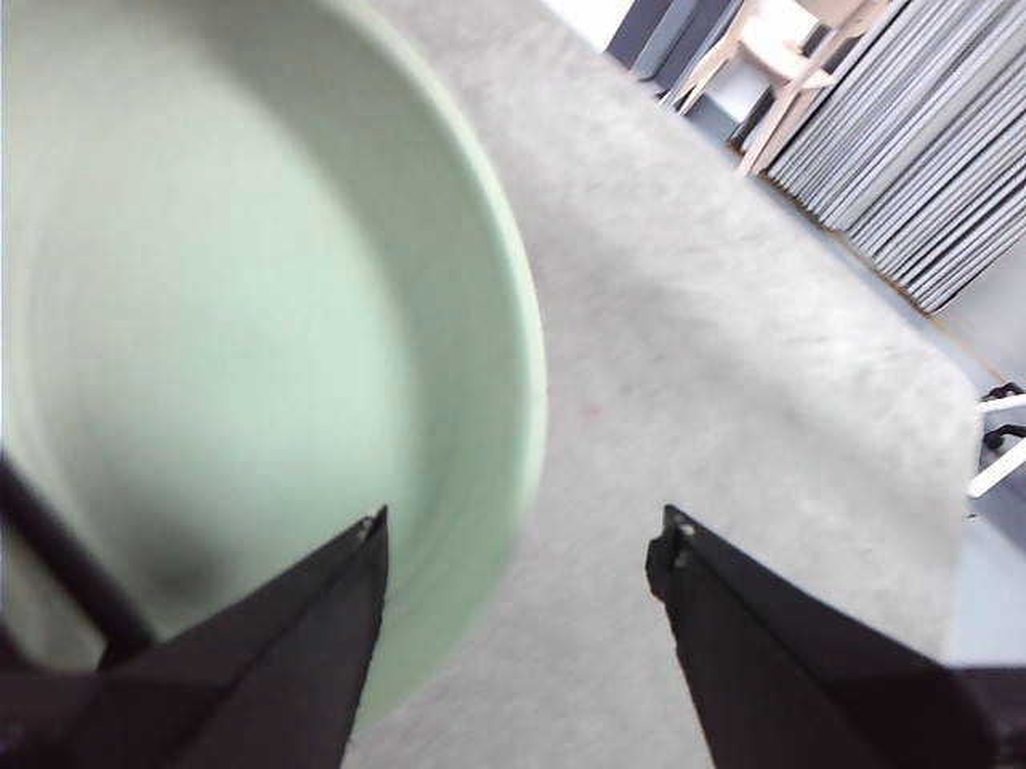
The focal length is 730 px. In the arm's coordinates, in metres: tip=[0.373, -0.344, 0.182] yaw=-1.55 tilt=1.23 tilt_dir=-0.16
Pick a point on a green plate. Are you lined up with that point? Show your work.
Green plate: at (273, 329)
Spot straight below the gripper: (439, 639)
Error right in the image ≈ -0.056 m
Error up in the image ≈ 0.087 m
Image right, in the arm's axes = (cos(yaw), sin(yaw)) = (cos(-1.55), sin(-1.55)) = (0.021, -1.000)
Image up, in the arm's axes = (-sin(yaw), cos(yaw)) = (1.000, 0.021)
Move = error right × image right + error up × image up = -0.056 × (0.021, -1.000) + 0.087 × (1.000, 0.021) = (0.086, 0.058) m
Target = tip + move = (0.373, -0.344) + (0.086, 0.058) = (0.459, -0.286) m
Distance to move = √(0.086² + 0.058²) = 0.104 m
Lined up (within 0.02 m)? 0.104 ≥ 0.02, so no
